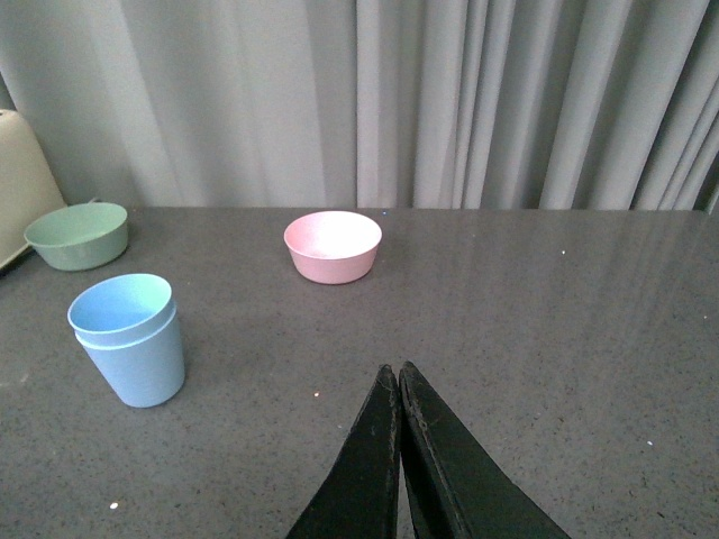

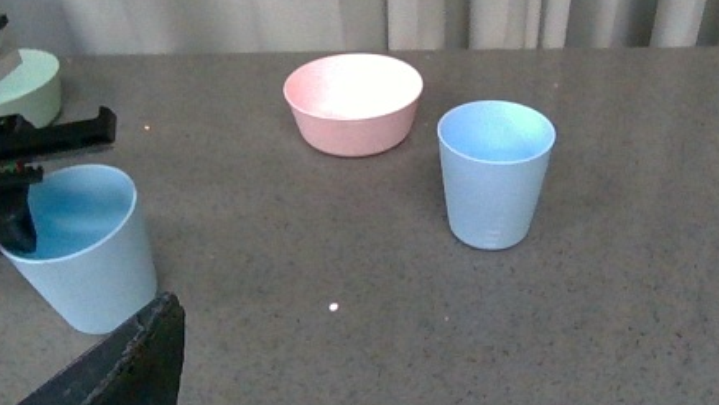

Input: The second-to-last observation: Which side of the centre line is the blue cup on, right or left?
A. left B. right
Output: A
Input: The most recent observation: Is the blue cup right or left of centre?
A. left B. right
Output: B
